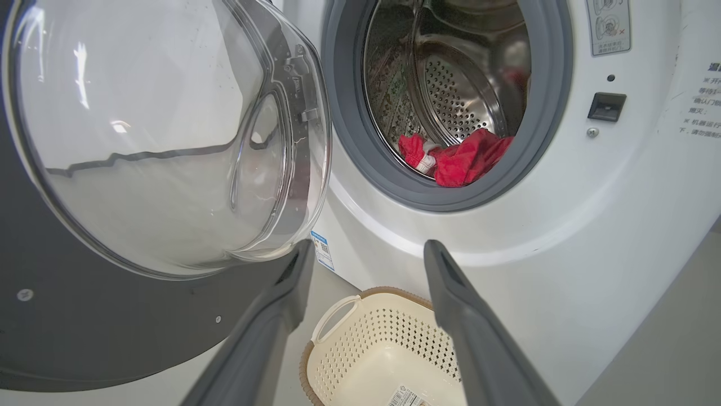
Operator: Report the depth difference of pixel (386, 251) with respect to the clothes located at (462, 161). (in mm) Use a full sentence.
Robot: With the clothes located at (462, 161) set to zero depth, pixel (386, 251) sits at 95 mm.
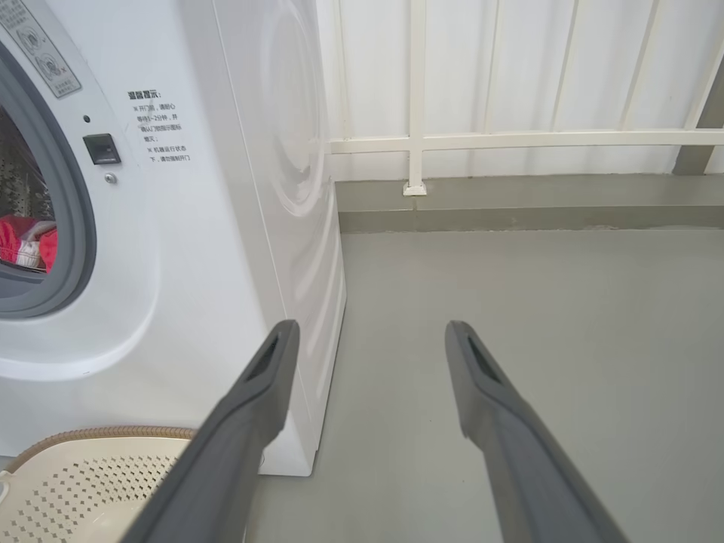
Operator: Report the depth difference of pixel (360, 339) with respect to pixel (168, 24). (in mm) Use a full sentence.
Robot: With pixel (168, 24) set to zero depth, pixel (360, 339) sits at 503 mm.
